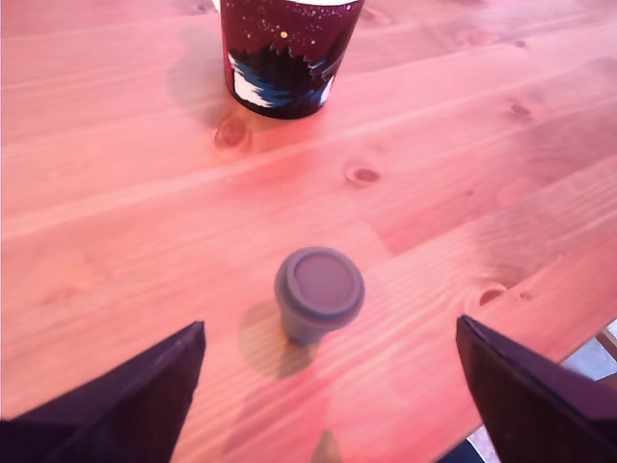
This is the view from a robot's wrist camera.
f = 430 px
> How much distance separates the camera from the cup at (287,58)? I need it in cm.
23.7 cm
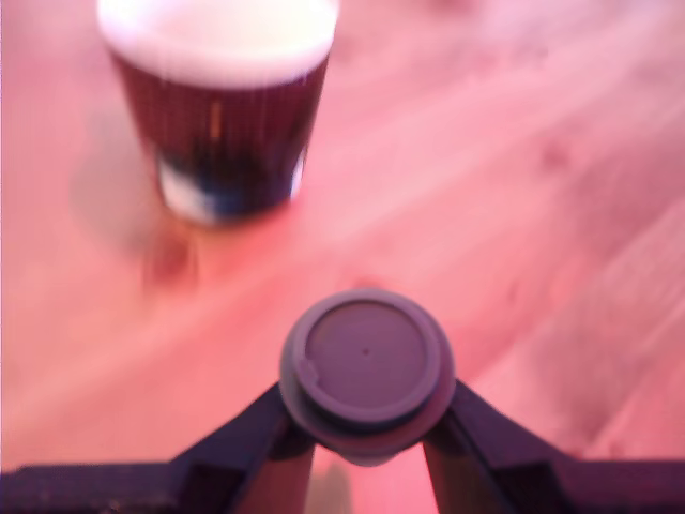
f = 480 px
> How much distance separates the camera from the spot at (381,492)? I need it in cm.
16.2 cm
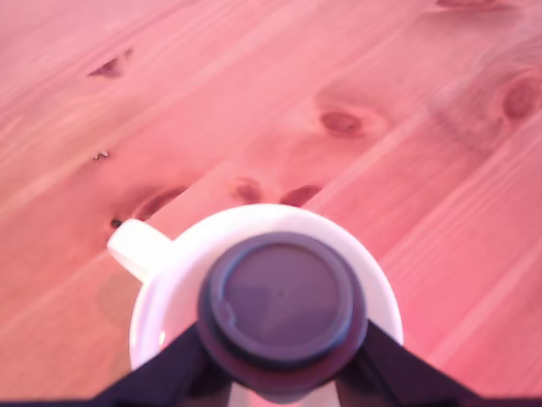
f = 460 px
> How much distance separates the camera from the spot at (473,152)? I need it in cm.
26.2 cm
